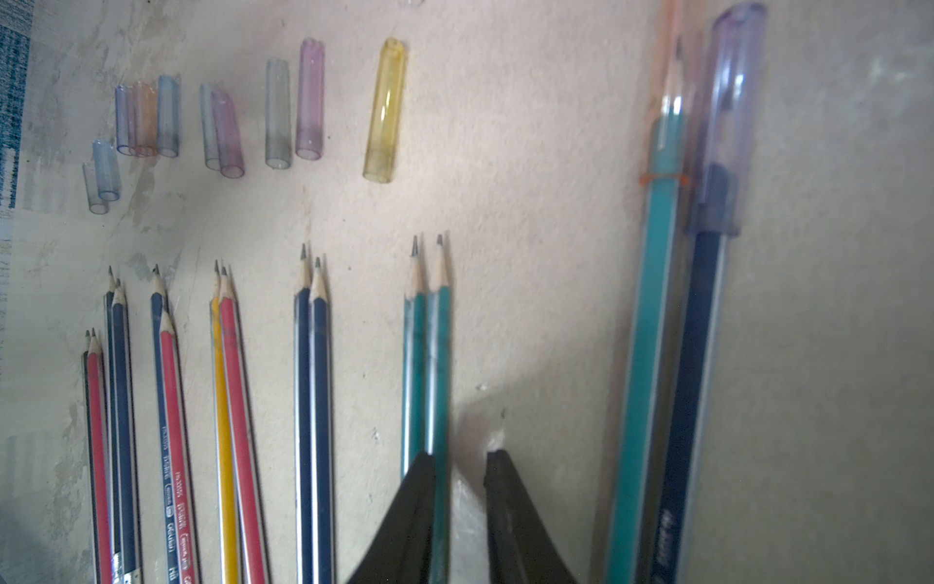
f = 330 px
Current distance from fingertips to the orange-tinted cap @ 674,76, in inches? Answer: 4.6 in
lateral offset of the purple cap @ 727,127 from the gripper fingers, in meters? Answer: 0.061 m to the right
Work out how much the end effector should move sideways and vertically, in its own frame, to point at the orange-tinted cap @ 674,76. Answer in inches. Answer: 2.1 in to the right, then 3.8 in up
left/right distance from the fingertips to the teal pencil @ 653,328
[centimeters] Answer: 4.6 cm to the right
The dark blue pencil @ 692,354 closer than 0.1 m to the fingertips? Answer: yep
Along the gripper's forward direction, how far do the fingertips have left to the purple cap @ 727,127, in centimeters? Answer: 2.2 cm
